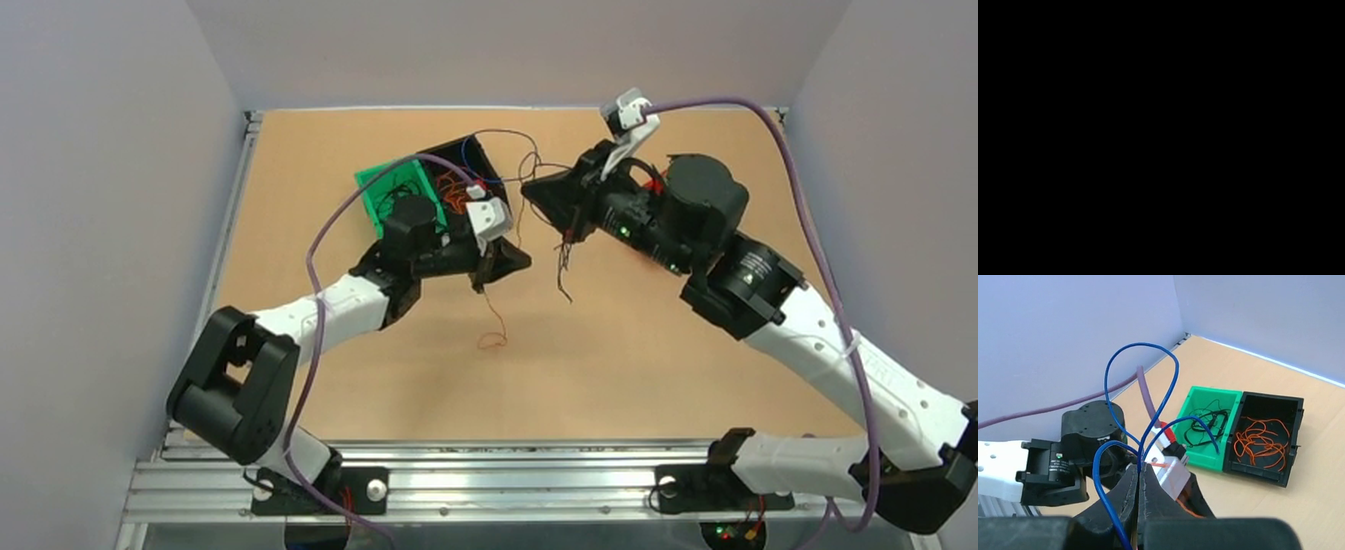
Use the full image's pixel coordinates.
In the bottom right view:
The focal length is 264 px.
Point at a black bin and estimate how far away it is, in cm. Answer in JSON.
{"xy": [1272, 397], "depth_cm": 54.5}
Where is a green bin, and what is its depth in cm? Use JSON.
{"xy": [1202, 394], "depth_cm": 61.7}
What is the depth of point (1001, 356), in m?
0.602
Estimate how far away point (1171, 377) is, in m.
0.787
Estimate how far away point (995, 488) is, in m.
0.294
